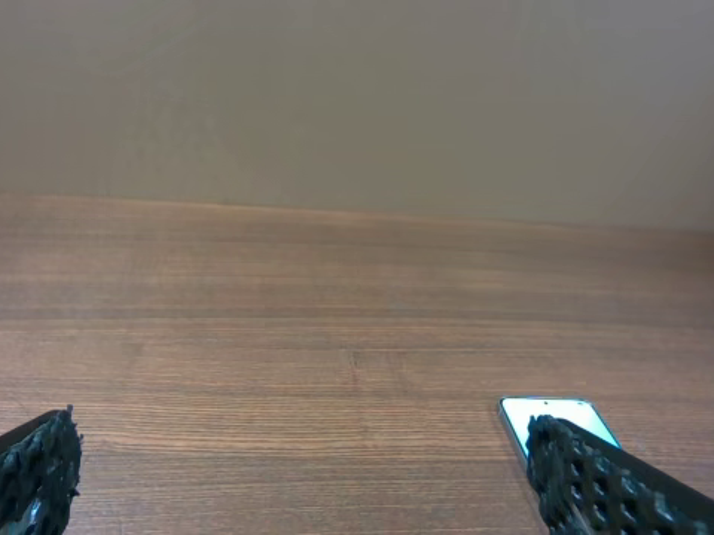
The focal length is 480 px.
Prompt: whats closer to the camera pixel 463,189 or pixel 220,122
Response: Pixel 220,122.

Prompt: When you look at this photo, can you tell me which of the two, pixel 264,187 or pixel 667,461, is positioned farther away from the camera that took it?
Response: Pixel 264,187.

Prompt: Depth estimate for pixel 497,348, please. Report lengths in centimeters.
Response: 42.5 cm.

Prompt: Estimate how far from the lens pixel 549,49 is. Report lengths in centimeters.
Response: 57.7 cm.

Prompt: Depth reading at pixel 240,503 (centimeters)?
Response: 26.4 cm.

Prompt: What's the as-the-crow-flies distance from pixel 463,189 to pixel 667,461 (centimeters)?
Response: 39.8 cm.

